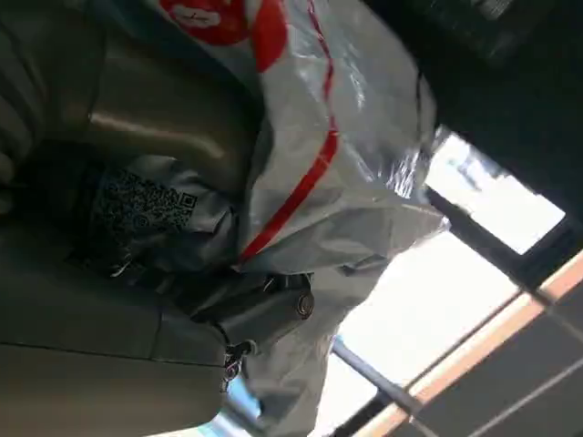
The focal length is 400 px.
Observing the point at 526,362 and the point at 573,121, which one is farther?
the point at 526,362

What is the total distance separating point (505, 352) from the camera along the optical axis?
2215mm

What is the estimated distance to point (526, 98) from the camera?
10.91 inches

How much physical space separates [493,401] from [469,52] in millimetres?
2504

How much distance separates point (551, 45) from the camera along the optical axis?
0.869ft

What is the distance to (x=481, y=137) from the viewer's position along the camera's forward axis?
0.292 meters

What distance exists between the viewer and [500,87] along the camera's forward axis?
0.919 ft

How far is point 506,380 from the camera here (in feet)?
7.287

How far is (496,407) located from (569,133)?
2.476 meters

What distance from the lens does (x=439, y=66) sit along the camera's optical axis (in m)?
0.288

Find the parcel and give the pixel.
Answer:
[320,137]

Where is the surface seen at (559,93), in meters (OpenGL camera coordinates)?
(0.181, 0.085, -0.270)

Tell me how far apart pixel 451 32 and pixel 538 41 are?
56 mm

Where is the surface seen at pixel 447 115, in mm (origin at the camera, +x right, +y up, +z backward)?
(115, 76, -295)

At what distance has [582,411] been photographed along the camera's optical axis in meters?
2.110

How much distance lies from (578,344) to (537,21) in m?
2.411

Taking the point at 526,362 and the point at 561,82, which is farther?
the point at 526,362
